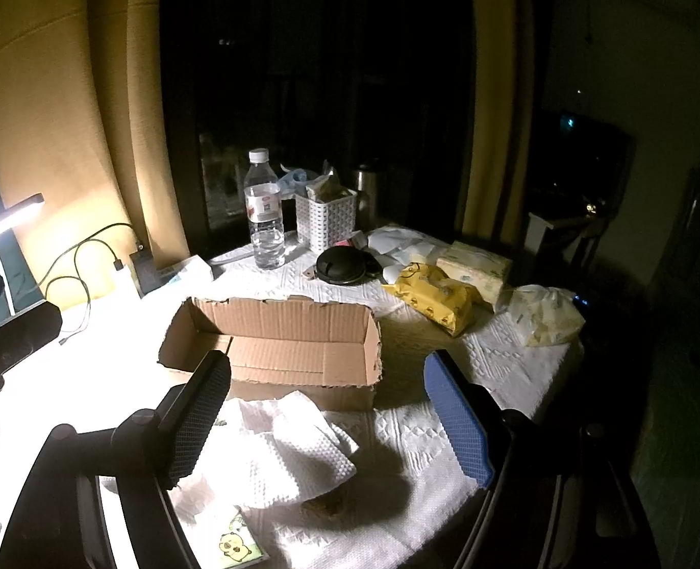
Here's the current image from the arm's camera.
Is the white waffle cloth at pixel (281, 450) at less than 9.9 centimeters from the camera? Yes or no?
no
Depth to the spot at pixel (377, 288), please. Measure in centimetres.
55.3 centimeters
